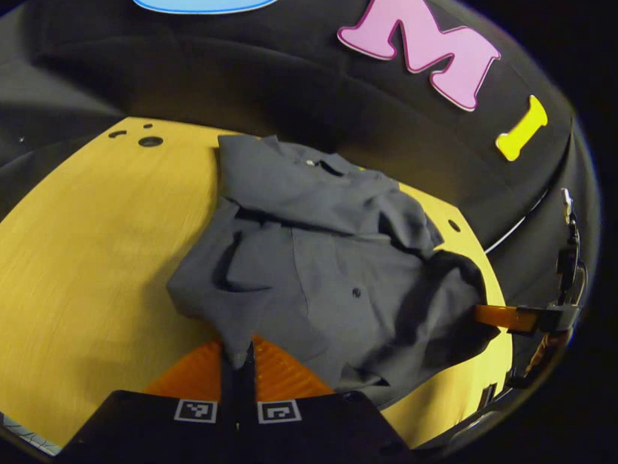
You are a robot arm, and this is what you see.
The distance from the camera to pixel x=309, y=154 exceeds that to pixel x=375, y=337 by 27.5 centimeters.
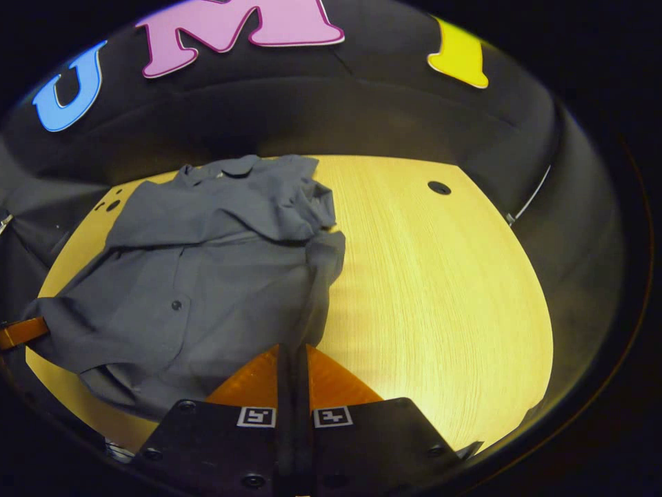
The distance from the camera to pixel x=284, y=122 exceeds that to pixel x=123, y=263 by 13.7 centimeters.
